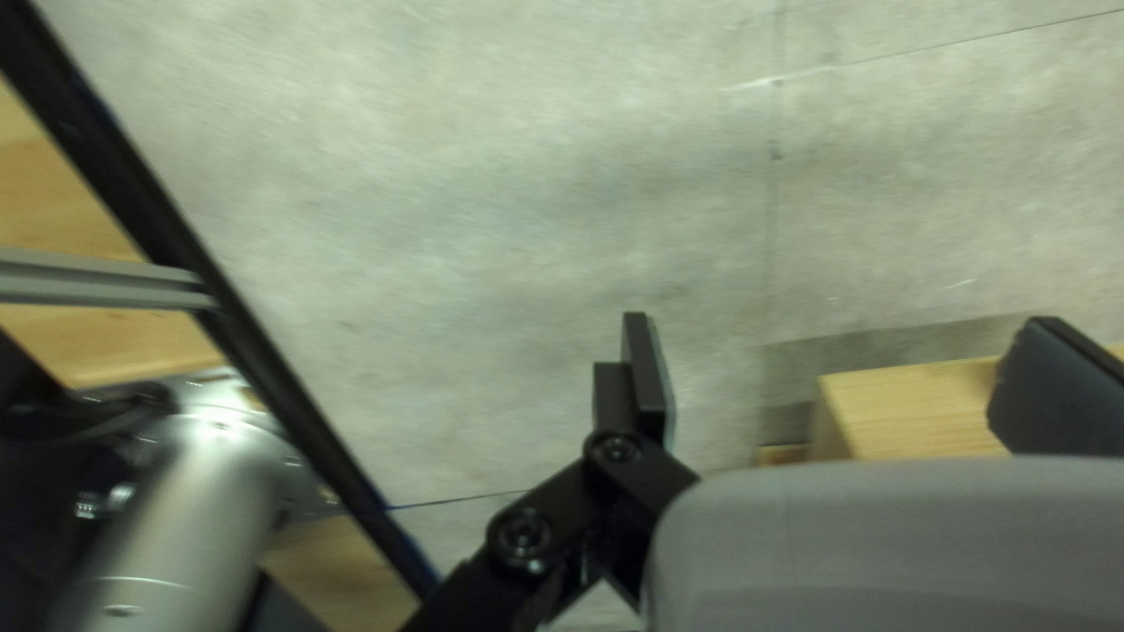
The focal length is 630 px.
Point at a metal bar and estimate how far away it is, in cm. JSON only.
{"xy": [44, 277], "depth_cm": 25.1}
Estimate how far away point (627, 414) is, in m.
0.118
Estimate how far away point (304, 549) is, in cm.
57.4
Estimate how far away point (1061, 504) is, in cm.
7.5
